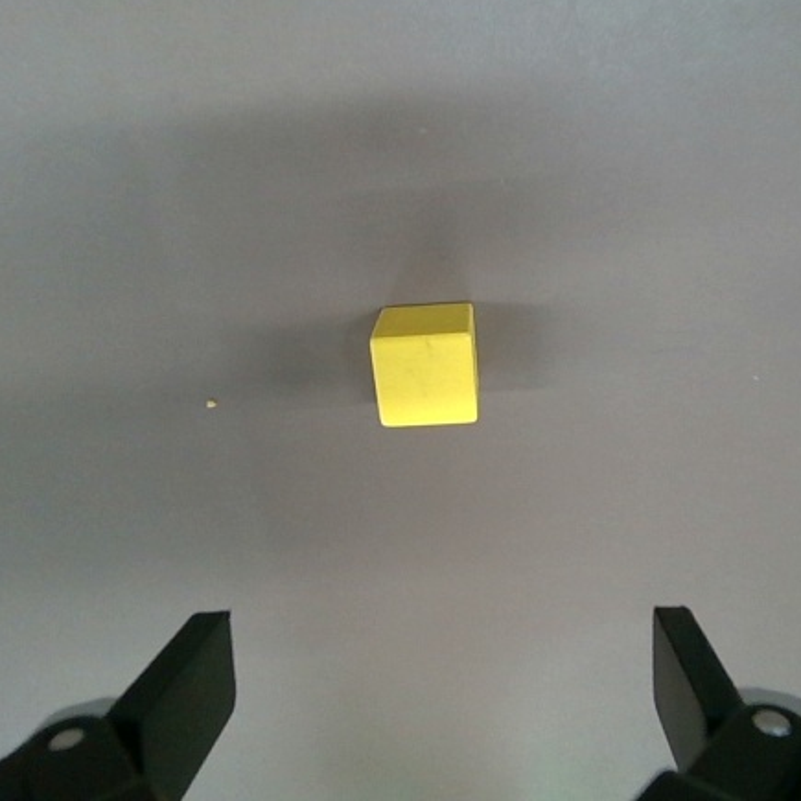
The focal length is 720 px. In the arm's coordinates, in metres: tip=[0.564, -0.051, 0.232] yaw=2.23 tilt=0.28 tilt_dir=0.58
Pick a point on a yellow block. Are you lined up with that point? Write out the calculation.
Yellow block: pixel (422, 341)
Going straight down, the gripper lands at: (471, 335)
Gap right in the picture: about -0.023 m
Gap up in the picture: about -0.002 m
Picture right, in the arm's axes = (cos(yaw), sin(yaw)) = (cos(2.23), sin(2.23)) = (-0.612, 0.790)
Picture up, in the arm's axes = (-sin(yaw), cos(yaw)) = (-0.790, -0.612)
Move = gap right * picture right + gap up * picture up = -0.023 * (-0.612, 0.790) + (-0.002) * (-0.790, -0.612) = (0.016, -0.017) m
New position = tip + move = (0.564, -0.051) + (0.016, -0.017) = (0.580, -0.068) m
Distance to move = sqrt(0.016^2 + (-0.017)^2) = 0.023 m
Lined up (within 0.02 m)? 0.023 >= 0.02, so no
